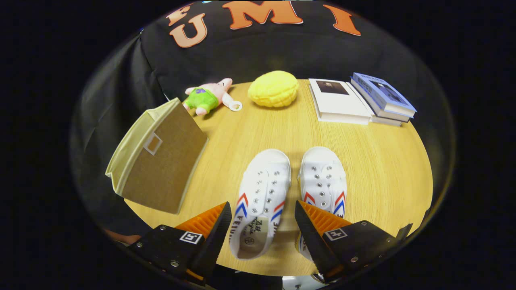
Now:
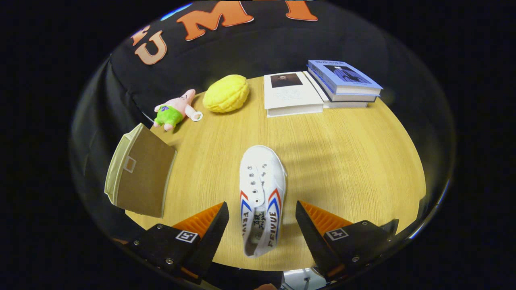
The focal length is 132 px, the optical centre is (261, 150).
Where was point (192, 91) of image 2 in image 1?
[230, 80]
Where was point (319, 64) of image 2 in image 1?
[365, 78]
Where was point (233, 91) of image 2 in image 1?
[287, 87]
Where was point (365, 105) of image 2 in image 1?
[399, 124]
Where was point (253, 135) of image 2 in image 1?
[306, 136]
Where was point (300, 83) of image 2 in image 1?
[346, 93]
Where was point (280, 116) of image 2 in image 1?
[331, 121]
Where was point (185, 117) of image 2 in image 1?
[220, 105]
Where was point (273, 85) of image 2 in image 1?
[321, 90]
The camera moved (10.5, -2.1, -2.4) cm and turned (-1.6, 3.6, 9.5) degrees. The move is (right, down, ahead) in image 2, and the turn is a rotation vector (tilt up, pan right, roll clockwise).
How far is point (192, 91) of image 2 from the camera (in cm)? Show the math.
Same point in image 1: (230, 80)
Lens distortion: too large to triangulate
Depth ≈ 55.7 cm
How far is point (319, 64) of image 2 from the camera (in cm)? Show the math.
Same point in image 1: (365, 78)
Lens distortion: too large to triangulate
Depth ≈ 34.9 cm
